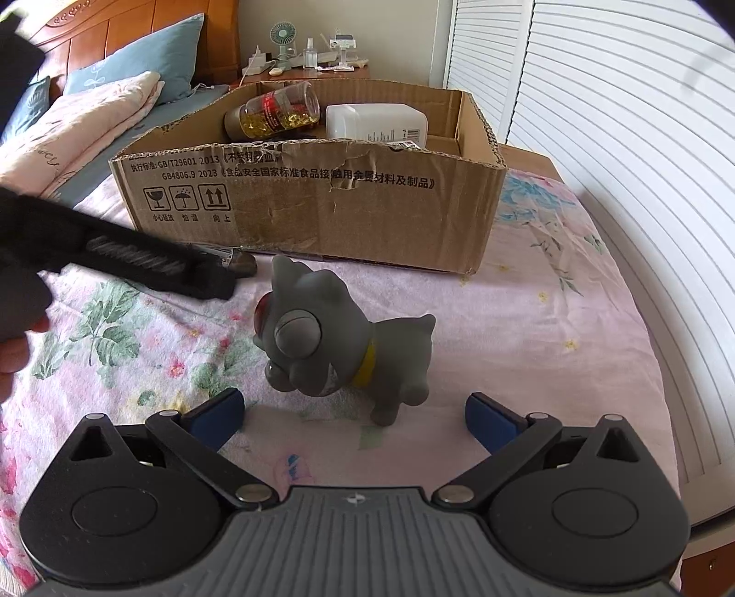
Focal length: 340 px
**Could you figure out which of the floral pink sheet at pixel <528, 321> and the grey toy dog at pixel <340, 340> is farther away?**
the floral pink sheet

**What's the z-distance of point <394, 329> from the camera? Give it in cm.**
roughly 12.8 cm

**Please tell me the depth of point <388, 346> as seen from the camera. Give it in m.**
roughly 0.124 m

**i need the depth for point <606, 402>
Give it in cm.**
roughly 14.4 cm

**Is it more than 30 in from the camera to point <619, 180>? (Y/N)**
N

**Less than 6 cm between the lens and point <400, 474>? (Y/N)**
N

